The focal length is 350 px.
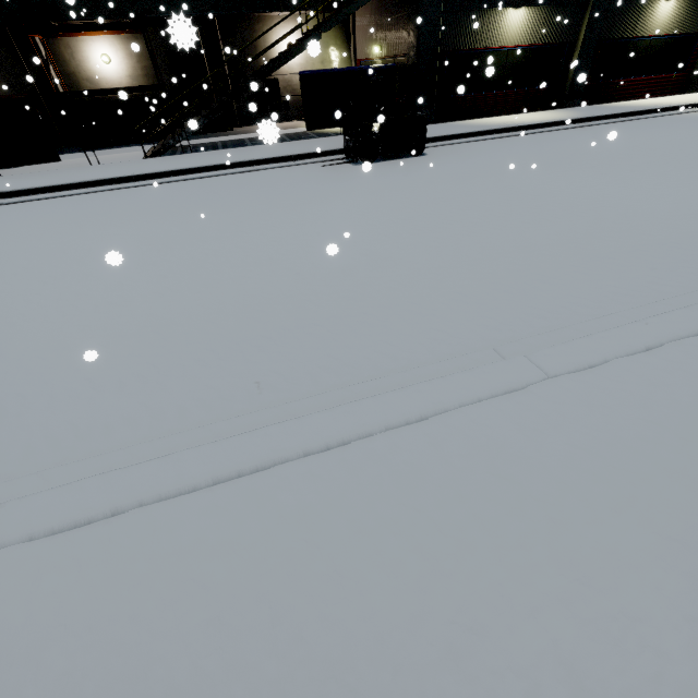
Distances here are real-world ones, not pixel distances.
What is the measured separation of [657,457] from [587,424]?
0.43 meters

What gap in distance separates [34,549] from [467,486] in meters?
2.72

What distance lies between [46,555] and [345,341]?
2914mm

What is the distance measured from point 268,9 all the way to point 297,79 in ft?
10.8

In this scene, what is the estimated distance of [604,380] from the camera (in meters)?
2.93

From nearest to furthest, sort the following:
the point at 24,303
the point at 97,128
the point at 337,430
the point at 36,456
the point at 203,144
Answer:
the point at 337,430 → the point at 36,456 → the point at 24,303 → the point at 203,144 → the point at 97,128

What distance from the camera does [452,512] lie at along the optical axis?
2.16 meters

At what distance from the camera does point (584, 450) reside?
8.00 ft

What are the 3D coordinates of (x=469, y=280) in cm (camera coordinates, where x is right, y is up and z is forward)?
(170, 96, 492)

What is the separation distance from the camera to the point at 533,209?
700 cm

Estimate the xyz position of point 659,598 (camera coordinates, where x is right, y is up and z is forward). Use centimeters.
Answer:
(157, -126, 176)

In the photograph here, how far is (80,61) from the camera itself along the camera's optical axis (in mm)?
16766

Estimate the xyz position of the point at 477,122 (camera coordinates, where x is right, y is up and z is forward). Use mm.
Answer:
(5462, 9646, 14875)

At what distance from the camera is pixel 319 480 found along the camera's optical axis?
237 centimetres

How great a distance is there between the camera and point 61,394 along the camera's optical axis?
142 inches

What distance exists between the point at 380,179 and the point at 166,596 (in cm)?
991

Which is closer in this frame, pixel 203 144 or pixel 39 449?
pixel 39 449

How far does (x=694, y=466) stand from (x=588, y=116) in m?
17.5

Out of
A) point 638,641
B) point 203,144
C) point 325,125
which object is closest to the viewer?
point 638,641

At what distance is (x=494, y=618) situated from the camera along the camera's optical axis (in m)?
1.74

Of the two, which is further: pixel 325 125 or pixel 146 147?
pixel 146 147

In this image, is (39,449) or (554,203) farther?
(554,203)

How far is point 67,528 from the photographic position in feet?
7.28
